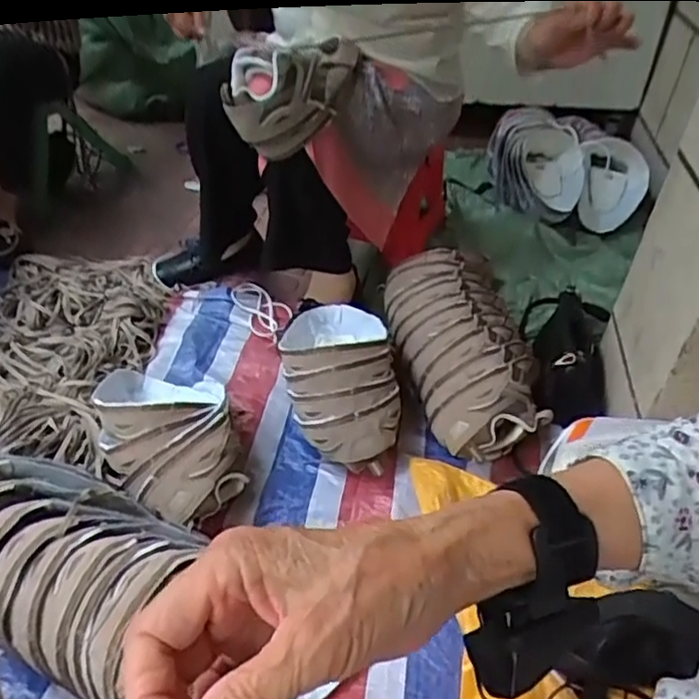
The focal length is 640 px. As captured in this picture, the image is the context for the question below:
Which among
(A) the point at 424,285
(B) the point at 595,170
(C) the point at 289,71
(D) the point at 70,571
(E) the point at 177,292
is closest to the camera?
(D) the point at 70,571

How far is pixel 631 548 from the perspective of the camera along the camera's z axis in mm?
309

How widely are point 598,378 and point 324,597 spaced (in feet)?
3.82

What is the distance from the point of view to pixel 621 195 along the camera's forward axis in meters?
2.13

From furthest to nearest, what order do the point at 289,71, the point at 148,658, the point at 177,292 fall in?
the point at 177,292 > the point at 289,71 > the point at 148,658

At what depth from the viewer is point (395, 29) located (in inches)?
57.93

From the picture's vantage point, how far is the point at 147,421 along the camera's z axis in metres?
0.89

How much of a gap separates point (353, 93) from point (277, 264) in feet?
1.13

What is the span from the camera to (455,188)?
1.77m

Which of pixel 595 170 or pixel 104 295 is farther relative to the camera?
pixel 595 170

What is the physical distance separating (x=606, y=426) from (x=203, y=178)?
32.25 inches

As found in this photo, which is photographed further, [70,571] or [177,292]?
[177,292]

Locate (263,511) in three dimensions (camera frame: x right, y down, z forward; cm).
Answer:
(-12.5, 23.4, 93.1)

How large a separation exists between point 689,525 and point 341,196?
1.13m

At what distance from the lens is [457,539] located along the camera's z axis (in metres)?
0.27

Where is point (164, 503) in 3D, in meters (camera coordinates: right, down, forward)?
(-0.237, 0.198, 0.827)

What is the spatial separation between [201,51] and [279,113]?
47.26 inches

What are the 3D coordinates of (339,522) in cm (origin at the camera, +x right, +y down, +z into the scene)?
(-1.4, 25.7, 95.8)

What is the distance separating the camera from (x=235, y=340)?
4.129 feet

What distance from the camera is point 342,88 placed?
102.2 centimetres

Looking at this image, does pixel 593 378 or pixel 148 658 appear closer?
pixel 148 658

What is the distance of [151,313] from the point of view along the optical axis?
1.25 meters

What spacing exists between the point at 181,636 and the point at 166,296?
1.17 meters
